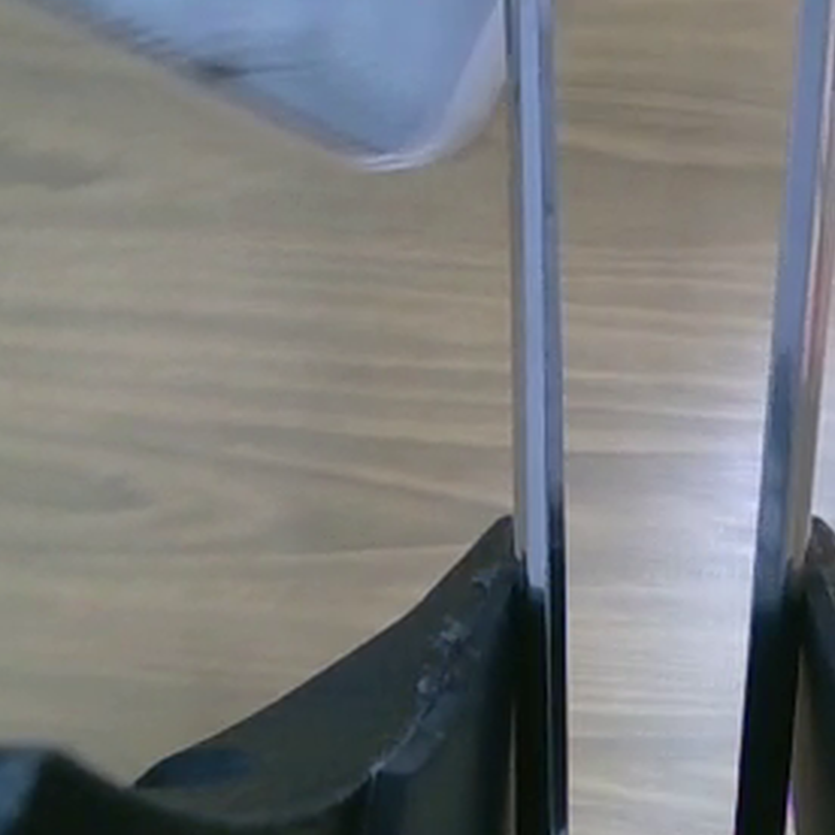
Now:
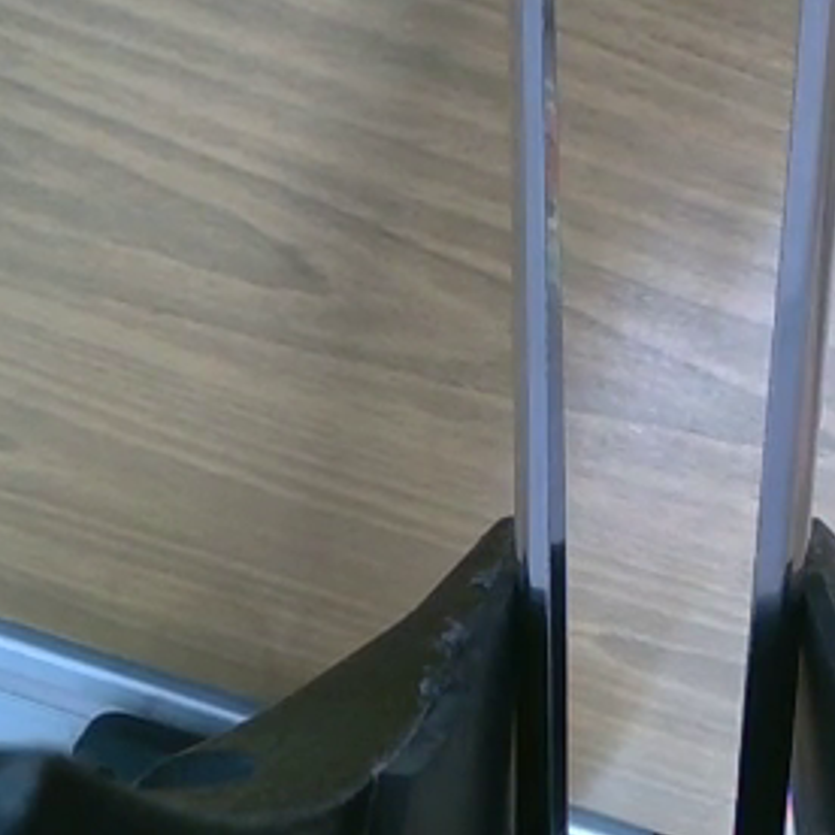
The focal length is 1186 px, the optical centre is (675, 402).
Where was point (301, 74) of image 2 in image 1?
[91, 351]
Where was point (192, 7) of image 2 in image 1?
[9, 326]
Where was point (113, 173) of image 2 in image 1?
out of view
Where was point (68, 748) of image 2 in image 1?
out of view
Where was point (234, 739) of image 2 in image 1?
on the gripper
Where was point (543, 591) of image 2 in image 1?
on the gripper
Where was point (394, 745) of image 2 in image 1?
on the gripper
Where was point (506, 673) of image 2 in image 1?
on the gripper
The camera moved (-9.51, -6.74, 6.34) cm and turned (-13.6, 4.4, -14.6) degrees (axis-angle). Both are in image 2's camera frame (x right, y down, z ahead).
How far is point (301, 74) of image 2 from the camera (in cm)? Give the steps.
Same point in image 1: (91, 351)
Lens distortion: small
Corrected for the turn = (91, 351) rotated by (13.6, -4.4, 14.6) degrees = (10, -122)
Disparity in x = 10 − 301 = -291 px
Pixels from centre = 10 − 675 = -665 px
Depth = (focal length × move right − pixels from centre × move ahead) / disparity = (1186 × (-9.51) − (-665) × 6.34) / (-291) = (-11278.86 − (-4216.1)) / (-291) = -7062.76 / (-291) = 24.3 cm
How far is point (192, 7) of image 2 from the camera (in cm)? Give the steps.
Same point in image 1: (9, 326)
Lens distortion: small
Corrected for the turn = (9, 326) rotated by (13.6, -4.4, 14.6) degrees = (-80, -177)
Disparity in x = -80 − 192 = -272 px
Pixels from centre = -80 − 675 = -755 px
Depth = (focal length × move right − pixels from centre × move ahead) / disparity = (1186 × (-9.51) − (-755) × 6.34) / (-272) = (-11278.86 − (-4786.7)) / (-272) = -6492.16 / (-272) = 23.9 cm
